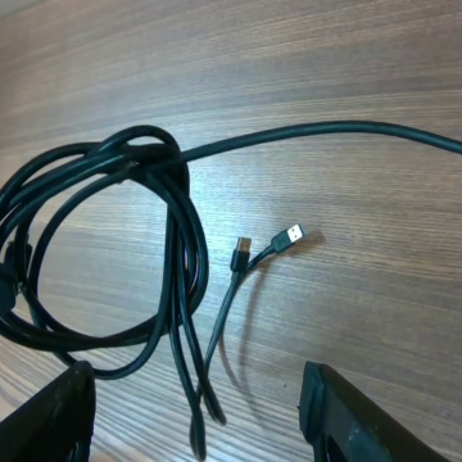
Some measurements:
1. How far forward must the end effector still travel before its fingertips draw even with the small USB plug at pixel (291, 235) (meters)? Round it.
The small USB plug at pixel (291, 235): 0.27 meters.
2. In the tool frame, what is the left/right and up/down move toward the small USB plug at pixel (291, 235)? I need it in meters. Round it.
Move the gripper 0.08 meters right and 0.09 meters down.
